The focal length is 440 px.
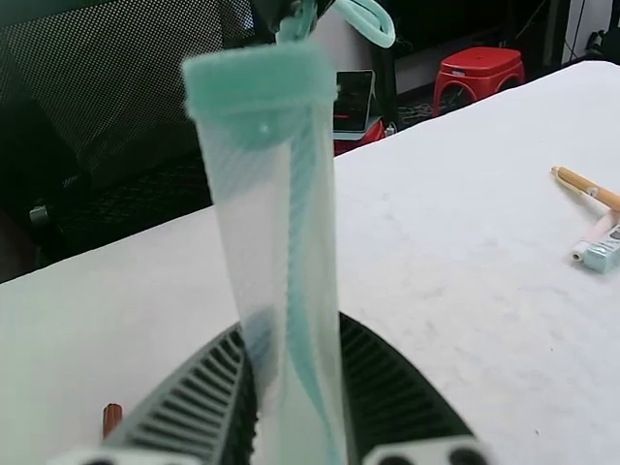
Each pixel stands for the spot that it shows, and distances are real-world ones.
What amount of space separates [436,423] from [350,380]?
2.9 centimetres

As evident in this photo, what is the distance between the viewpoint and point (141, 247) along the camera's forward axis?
1.326 ft

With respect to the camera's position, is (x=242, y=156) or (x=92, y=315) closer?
(x=242, y=156)

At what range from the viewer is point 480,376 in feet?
0.82

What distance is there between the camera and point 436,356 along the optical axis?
0.27m

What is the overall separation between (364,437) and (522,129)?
17.21 inches

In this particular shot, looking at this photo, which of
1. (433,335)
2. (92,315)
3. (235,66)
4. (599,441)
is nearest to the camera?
(235,66)

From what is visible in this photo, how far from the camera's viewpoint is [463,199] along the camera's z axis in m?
0.39

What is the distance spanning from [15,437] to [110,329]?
87 millimetres

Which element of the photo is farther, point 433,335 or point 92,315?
point 92,315

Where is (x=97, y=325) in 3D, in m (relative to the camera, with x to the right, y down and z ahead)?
(-0.161, 0.070, 0.332)

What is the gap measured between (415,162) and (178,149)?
48.4 centimetres

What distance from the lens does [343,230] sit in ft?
1.24

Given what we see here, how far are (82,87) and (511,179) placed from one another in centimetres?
63.9

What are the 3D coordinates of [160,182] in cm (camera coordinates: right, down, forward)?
(-26.5, -9.0, 77.7)

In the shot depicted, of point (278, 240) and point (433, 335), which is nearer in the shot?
point (278, 240)

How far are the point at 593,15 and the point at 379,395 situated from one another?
8.126 ft

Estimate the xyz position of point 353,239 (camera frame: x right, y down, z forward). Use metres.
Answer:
(0.036, 0.005, 0.364)

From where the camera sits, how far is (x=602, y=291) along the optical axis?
0.934 feet

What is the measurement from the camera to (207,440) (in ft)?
0.36

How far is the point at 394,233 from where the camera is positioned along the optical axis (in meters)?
0.36

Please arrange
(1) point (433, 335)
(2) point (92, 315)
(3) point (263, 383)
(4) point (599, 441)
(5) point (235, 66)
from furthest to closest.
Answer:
(2) point (92, 315)
(1) point (433, 335)
(4) point (599, 441)
(3) point (263, 383)
(5) point (235, 66)

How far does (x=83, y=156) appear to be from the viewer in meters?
0.76
